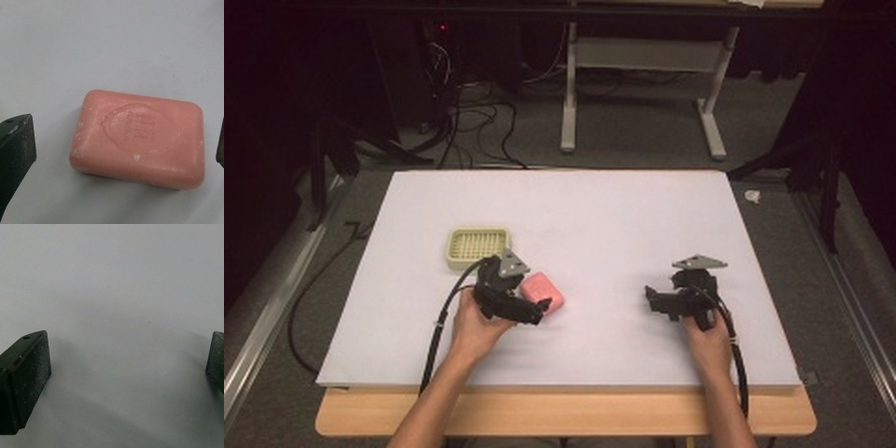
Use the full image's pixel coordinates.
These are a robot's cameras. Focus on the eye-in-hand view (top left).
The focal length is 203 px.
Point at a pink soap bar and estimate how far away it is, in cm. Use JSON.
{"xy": [137, 138], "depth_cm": 11.5}
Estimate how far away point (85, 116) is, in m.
0.12
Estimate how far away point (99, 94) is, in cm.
13.0
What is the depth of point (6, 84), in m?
0.17
